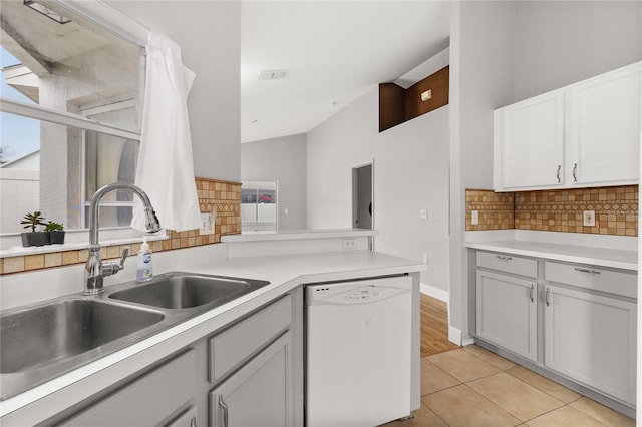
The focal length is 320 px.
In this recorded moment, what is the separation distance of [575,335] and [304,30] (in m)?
3.23

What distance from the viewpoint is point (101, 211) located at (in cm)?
157

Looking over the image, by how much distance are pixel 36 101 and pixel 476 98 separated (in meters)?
2.92

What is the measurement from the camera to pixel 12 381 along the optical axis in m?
0.56

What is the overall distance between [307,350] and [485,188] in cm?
221

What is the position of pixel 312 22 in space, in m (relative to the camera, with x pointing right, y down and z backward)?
(-0.08, -1.76, -2.96)

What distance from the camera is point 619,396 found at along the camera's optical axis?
1768 millimetres

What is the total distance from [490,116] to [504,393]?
7.14 ft

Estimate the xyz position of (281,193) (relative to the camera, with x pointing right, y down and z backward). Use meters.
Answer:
(-1.06, -0.52, -8.52)

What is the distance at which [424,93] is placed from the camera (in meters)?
4.53

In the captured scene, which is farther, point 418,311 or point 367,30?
point 367,30

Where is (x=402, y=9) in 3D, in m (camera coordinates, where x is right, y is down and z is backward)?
(0.78, -1.94, -3.05)

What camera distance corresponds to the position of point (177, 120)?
1.50 metres

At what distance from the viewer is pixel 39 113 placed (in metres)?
1.12

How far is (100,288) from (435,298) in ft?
12.7

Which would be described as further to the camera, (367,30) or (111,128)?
(367,30)

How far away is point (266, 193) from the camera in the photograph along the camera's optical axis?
835 cm

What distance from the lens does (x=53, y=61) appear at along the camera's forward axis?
130 centimetres

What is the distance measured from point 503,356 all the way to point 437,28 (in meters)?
3.26

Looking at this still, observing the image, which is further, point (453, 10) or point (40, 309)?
point (453, 10)

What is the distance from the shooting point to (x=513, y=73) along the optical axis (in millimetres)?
2977

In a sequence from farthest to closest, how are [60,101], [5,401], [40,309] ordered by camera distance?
[60,101], [40,309], [5,401]

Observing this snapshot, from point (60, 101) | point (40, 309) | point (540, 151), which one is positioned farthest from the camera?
point (540, 151)
